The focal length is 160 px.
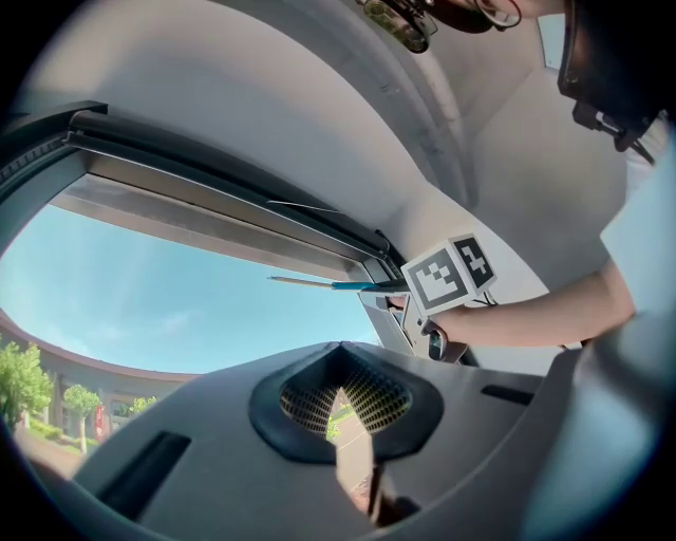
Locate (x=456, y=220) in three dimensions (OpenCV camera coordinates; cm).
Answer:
(37.1, -14.3, 41.4)

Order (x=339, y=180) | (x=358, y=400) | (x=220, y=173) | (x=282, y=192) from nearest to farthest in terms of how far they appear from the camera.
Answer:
(x=358, y=400), (x=220, y=173), (x=282, y=192), (x=339, y=180)

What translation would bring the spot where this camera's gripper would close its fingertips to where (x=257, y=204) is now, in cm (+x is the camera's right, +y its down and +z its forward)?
(-13.7, -15.4, 12.3)

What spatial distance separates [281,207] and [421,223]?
1.484ft

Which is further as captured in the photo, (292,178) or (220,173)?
(292,178)

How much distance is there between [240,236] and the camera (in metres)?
0.332

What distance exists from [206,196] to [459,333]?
1.461ft

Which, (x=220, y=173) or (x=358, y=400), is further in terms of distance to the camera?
(x=220, y=173)

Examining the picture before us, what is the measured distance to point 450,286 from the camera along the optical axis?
13.6 cm

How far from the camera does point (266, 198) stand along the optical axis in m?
0.245

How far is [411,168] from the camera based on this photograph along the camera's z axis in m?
0.426

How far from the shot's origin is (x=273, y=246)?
15.39 inches

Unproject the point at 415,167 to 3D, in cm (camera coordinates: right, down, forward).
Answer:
(25.0, -31.4, 42.6)

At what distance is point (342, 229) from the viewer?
37.3 cm

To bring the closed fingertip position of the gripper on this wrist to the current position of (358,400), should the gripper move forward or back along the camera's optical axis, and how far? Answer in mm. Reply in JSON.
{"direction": "back", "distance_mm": 26}

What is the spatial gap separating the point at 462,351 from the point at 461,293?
0.126 m

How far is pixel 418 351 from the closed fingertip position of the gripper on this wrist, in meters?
0.153

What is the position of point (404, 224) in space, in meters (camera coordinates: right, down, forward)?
(0.241, -0.151, 0.537)

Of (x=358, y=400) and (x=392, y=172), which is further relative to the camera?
(x=392, y=172)

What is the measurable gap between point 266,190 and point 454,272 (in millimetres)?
295

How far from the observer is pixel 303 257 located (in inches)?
18.06

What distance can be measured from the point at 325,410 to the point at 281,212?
0.903 feet

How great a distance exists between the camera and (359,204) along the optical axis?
1.549 ft

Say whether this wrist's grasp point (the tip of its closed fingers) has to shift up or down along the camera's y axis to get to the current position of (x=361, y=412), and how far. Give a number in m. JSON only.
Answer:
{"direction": "down", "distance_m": 0.042}

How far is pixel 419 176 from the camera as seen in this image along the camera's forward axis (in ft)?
1.505

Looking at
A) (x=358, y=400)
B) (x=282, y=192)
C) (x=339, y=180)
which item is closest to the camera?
(x=358, y=400)

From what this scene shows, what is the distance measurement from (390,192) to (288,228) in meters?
0.344
